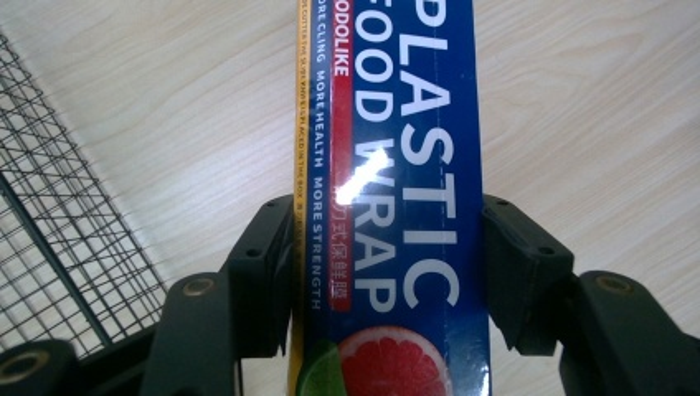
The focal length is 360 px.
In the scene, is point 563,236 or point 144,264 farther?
point 563,236

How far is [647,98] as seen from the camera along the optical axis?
262mm

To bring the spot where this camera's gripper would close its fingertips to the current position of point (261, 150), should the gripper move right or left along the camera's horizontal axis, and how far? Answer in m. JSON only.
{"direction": "left", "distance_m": 0.069}

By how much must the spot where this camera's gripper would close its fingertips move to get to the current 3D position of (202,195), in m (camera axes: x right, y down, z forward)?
(-0.107, -0.009, 0.123)

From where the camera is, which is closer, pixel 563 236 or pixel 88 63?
pixel 88 63

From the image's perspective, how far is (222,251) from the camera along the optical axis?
23.8 centimetres

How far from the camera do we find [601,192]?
0.260 meters

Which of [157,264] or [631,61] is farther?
[631,61]

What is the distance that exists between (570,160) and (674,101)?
0.302 feet

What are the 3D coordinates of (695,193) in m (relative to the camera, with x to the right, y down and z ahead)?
(0.258, -0.003, 0.266)

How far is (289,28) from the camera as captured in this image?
23.9cm

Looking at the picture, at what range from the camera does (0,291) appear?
0.228m

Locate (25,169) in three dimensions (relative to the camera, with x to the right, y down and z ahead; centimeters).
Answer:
(-20.8, -1.9, 22.8)

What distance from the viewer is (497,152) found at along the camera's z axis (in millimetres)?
253

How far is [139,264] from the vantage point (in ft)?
0.769

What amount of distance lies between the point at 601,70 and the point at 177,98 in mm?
298

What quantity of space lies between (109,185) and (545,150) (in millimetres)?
299

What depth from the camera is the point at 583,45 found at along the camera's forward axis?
0.257 metres

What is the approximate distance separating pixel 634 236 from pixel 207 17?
0.340m

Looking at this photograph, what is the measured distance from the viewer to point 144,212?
233mm

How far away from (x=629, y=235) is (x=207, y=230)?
0.993 ft

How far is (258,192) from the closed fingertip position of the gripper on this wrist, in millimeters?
145

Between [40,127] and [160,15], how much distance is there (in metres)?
0.105

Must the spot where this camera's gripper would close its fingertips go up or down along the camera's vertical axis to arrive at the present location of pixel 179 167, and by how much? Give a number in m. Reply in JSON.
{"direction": "up", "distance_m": 0.028}

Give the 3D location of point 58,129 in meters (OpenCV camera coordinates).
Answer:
(-0.188, -0.044, 0.228)
